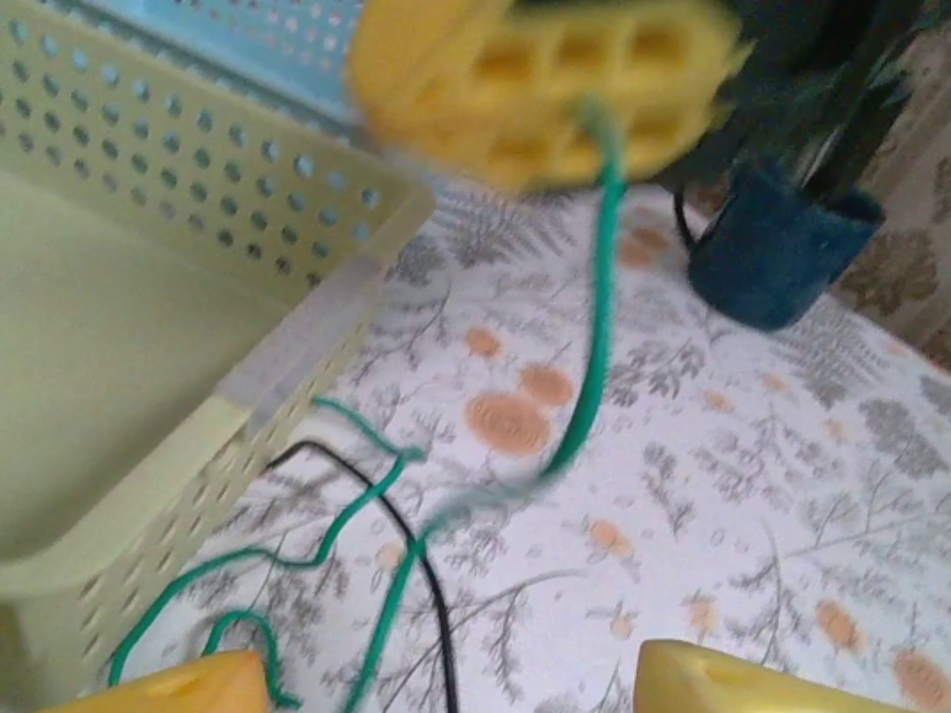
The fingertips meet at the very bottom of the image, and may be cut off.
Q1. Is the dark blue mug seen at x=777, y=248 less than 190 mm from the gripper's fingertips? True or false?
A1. false

